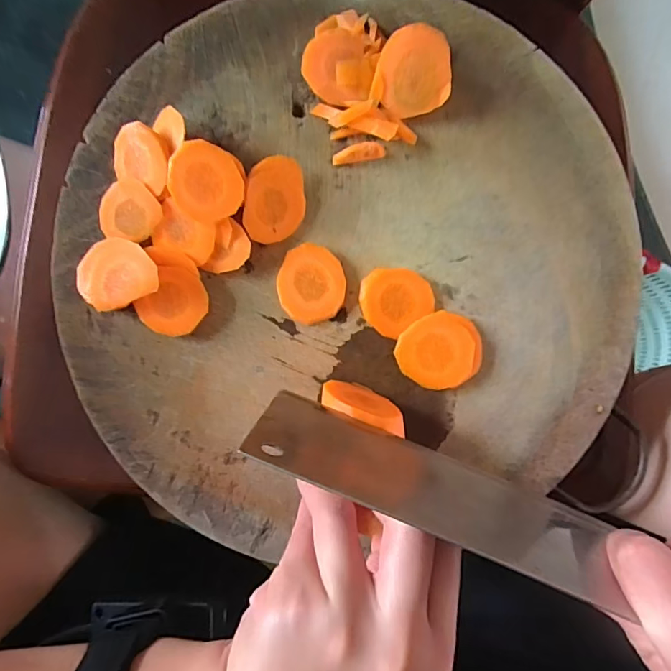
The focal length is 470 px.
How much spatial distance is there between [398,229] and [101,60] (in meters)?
0.23

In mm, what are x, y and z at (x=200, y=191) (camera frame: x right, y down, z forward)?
(-71, -76, 247)

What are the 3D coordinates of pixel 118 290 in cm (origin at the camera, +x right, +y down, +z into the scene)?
(-11.6, -2.4, 25.2)

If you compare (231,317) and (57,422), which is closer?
(231,317)

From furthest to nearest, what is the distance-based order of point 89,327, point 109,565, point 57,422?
point 109,565, point 57,422, point 89,327

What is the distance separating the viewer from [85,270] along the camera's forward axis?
0.26 meters

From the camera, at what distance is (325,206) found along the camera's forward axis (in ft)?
0.91

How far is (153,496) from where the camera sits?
0.27m

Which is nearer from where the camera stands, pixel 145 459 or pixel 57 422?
pixel 145 459

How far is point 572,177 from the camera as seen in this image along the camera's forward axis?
28.8 cm

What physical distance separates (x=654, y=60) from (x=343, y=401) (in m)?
1.09

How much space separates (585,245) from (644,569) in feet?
0.62

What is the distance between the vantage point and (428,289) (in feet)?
0.92

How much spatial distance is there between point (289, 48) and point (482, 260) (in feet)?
0.55

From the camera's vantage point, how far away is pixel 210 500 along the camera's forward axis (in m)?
0.27

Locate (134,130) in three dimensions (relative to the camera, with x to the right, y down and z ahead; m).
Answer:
(-0.106, -0.108, 0.248)

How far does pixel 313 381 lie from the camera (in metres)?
0.28

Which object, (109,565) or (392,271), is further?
(109,565)

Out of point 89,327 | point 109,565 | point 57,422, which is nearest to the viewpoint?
point 89,327

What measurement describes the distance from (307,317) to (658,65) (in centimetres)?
106.3

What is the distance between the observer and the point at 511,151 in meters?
0.28

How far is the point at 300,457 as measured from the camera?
17.4 centimetres

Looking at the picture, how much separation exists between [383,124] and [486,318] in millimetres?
128
